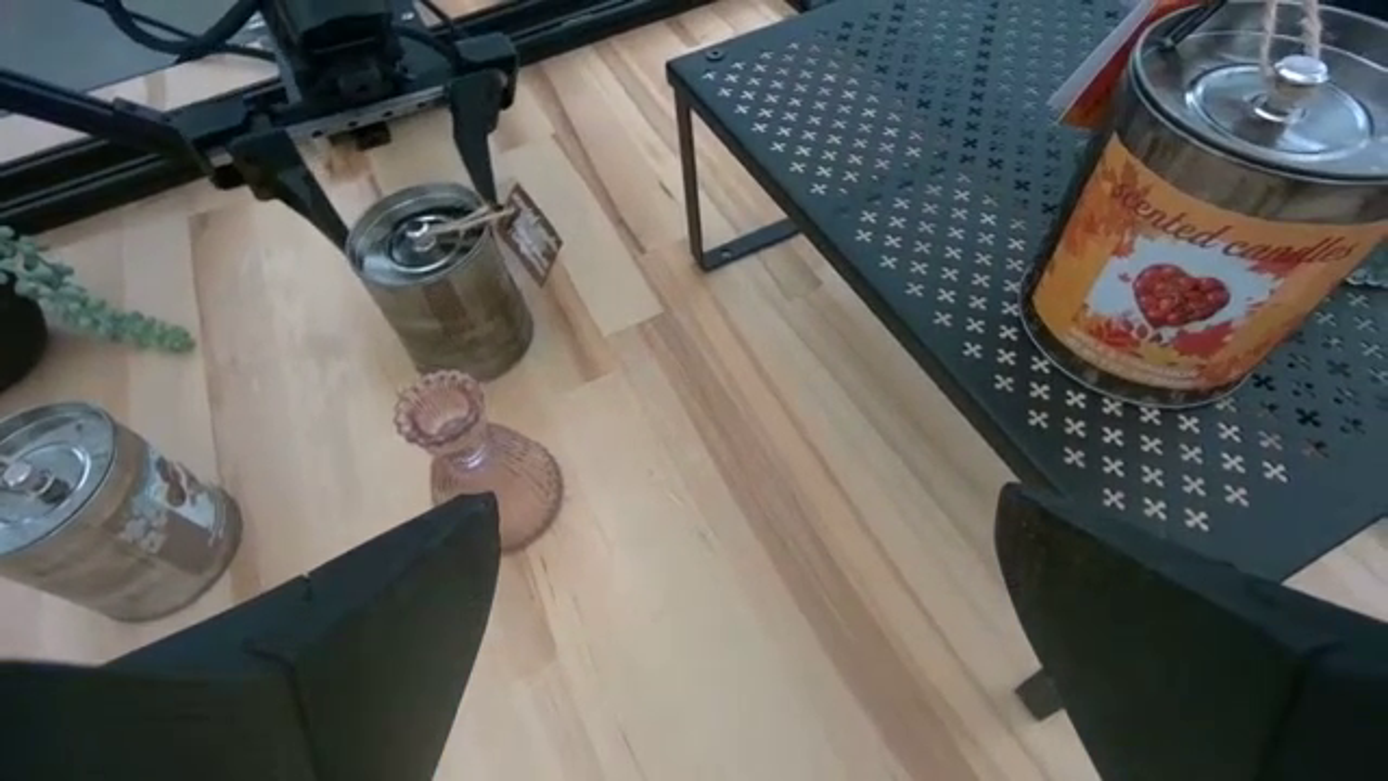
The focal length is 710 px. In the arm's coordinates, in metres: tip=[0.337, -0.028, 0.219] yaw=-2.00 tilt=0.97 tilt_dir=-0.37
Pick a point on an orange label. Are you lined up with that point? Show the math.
Orange label: at (1191, 207)
Spot straight below the gripper: (760, 750)
Offset right in the picture ≈ 0.112 m
Offset up in the picture ≈ 0.089 m
Picture right, in the arm's axes = (cos(yaw), sin(yaw)) = (cos(-2.00), sin(-2.00)) = (-0.416, -0.909)
Picture up, in the arm's axes = (-sin(yaw), cos(yaw)) = (0.909, -0.416)
Move = offset right * picture right + offset up * picture up = 0.112 * (-0.416, -0.909) + 0.089 * (0.909, -0.416) = (0.034, -0.139) m
New position = tip + move = (0.337, -0.028) + (0.034, -0.139) = (0.371, -0.167) m
Length of the move = sqrt(0.034^2 + (-0.139)^2) = 0.143 m
Lined up (within 0.02 m)? 0.143 >= 0.02, so no
